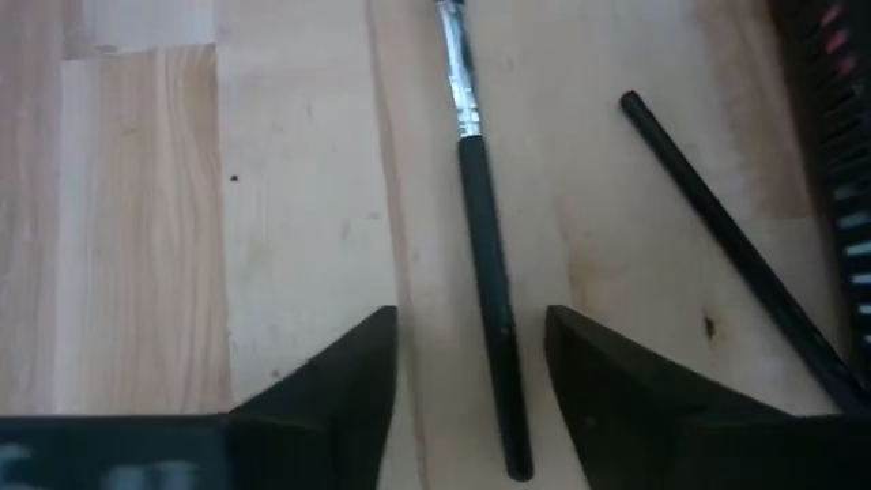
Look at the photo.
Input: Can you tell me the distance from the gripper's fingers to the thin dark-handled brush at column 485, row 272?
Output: 1.8 centimeters
